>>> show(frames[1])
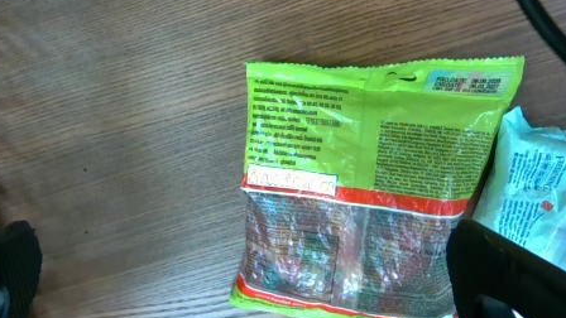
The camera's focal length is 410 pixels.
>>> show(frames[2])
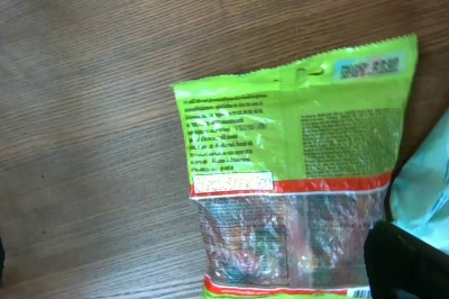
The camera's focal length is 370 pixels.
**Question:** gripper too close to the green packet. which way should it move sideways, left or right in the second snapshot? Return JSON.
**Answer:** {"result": "left"}

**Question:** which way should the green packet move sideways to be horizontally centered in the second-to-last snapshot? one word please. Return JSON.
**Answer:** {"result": "left"}

